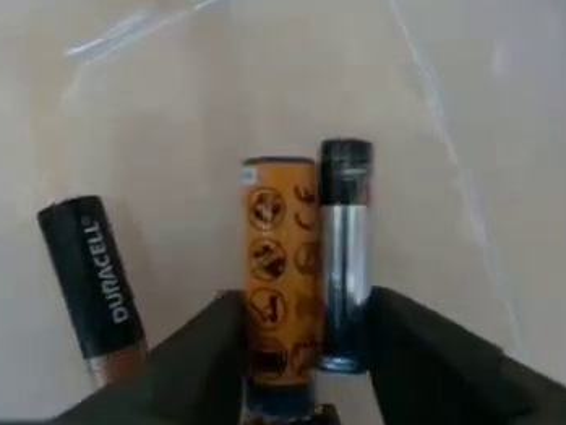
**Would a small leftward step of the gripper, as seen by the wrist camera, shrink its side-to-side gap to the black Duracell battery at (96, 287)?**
Yes.

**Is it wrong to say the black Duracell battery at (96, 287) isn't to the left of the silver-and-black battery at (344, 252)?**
Yes.

